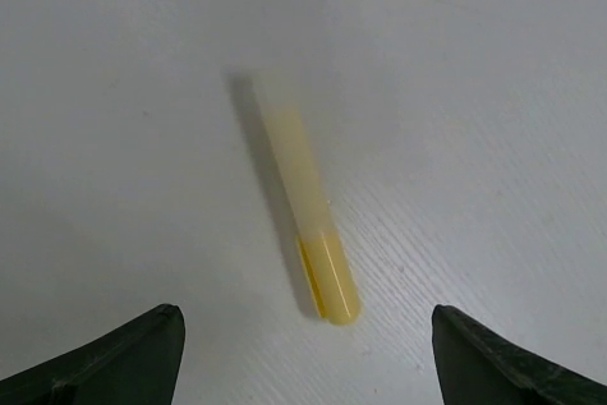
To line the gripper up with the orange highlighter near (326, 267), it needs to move 0.7 cm right.
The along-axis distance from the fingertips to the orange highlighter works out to 5.5 cm.
